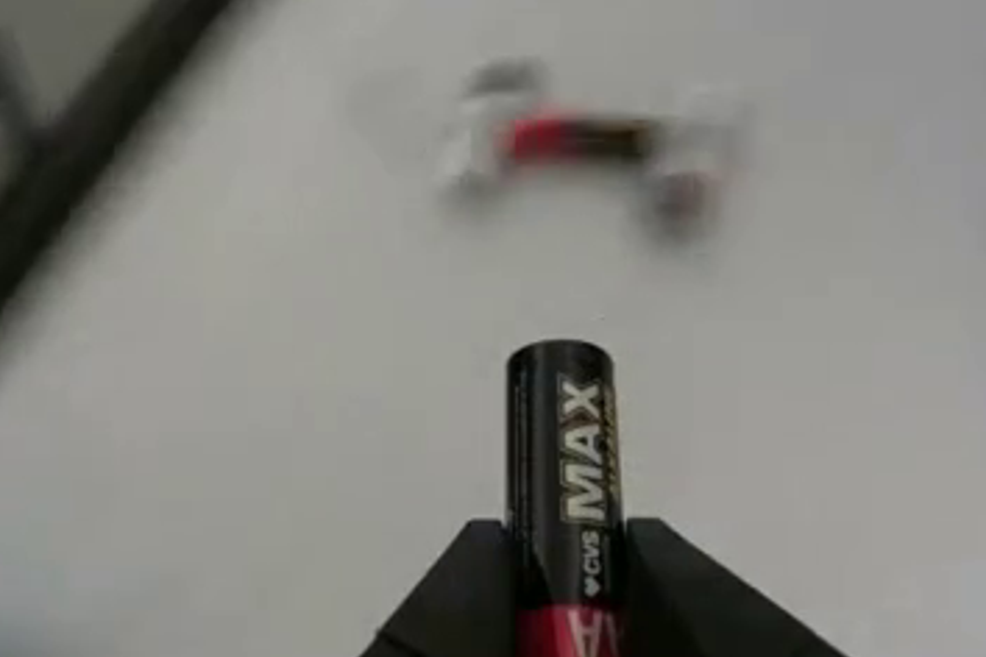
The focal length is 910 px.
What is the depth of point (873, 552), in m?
0.227
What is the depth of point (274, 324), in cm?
29.1
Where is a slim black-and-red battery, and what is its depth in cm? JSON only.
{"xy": [566, 521], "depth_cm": 9.7}
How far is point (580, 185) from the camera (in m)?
0.289
